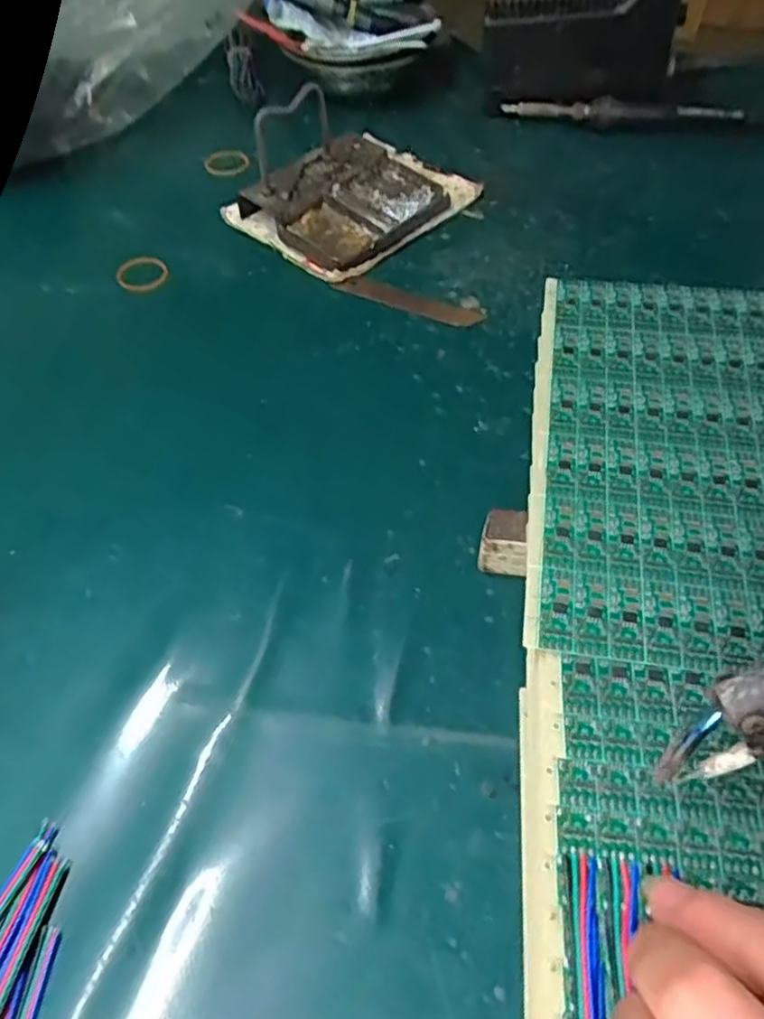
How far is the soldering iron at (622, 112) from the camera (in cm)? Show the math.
Edge pixels: (519, 118), (742, 110)
Real span parallel to the image plane ≈ 17.7 cm
Span in the image = √((742 − 519)² + (118 − 110)²) = 223 px
Focal length ≈ 670 px
Depth = focal length × real span ÷ span in the image = 670 × 17.7 ÷ 223 = 53.2 cm
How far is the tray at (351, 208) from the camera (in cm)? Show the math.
Edge pixels: (220, 213), (483, 188)
Real span parallel to the image plane ≈ 18.5 cm
Span in the image = √((483 − 220)² + (213 − 188)²) = 264 px
Depth = focal length × real span ÷ span in the image = 670 × 18.5 ÷ 264 = 47.0 cm
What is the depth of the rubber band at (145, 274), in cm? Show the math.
Edge pixels: (115, 274), (169, 274)
Real span parallel to the image plane ≈ 3.5 cm
Span in the image = 169 − 115 = 54 px
Depth = focal length × real span ÷ span in the image = 670 × 3.5 ÷ 54 = 43.4 cm
